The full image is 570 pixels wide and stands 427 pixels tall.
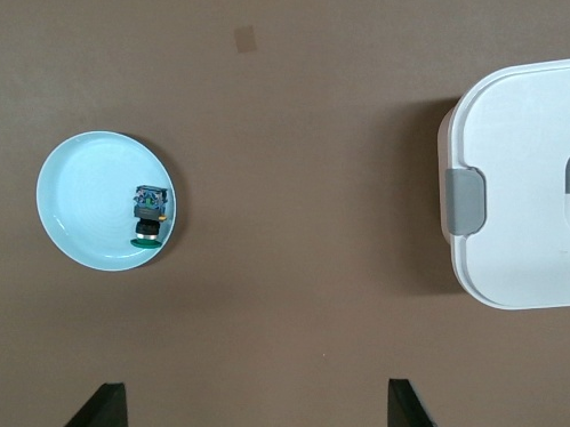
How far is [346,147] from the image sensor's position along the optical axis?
56.7cm

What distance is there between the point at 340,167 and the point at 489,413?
42.0 centimetres

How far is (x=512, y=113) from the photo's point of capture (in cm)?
40.2

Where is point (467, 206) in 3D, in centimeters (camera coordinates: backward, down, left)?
(-41.8, -0.7, -17.4)

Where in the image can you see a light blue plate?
(85, 195)

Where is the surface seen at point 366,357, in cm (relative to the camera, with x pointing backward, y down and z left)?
(-62.2, 20.5, -11.5)

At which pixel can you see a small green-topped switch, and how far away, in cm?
[150,216], 56.5 cm

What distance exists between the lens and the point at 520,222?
0.421m

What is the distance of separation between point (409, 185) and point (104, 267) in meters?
0.420

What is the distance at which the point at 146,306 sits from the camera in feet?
2.046

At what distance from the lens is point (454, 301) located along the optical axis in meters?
0.599

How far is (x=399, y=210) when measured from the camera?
57.9 centimetres

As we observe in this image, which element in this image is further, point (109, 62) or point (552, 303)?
point (109, 62)

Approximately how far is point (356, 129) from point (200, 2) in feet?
0.808

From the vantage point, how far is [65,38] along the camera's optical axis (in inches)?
21.97

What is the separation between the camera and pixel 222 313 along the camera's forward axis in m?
0.620

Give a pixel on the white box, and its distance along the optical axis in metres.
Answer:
(542, 148), 0.407 metres

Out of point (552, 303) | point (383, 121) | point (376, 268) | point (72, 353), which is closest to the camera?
point (552, 303)

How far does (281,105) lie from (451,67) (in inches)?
8.41

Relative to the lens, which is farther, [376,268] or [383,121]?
[376,268]
